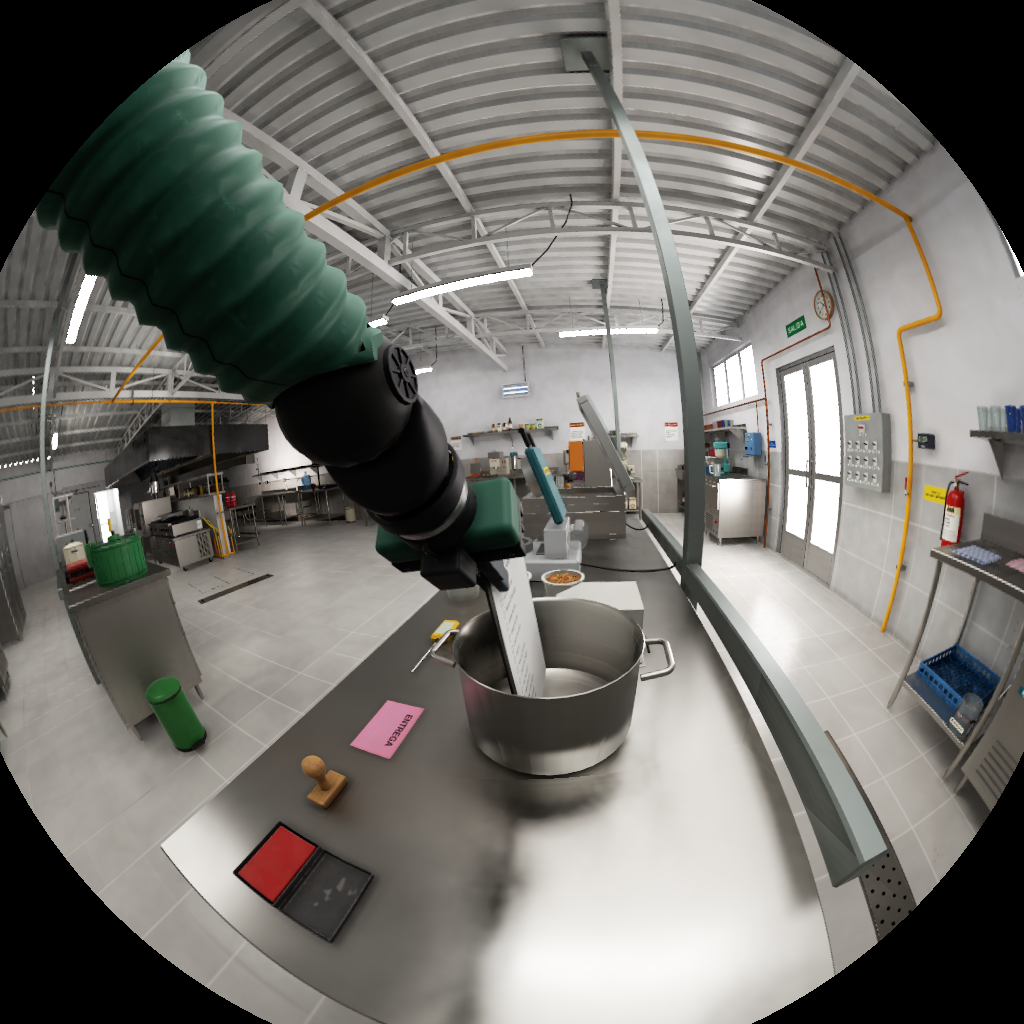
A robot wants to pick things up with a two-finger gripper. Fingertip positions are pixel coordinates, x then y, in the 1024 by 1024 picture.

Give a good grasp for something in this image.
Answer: [[303, 790], [331, 760]]

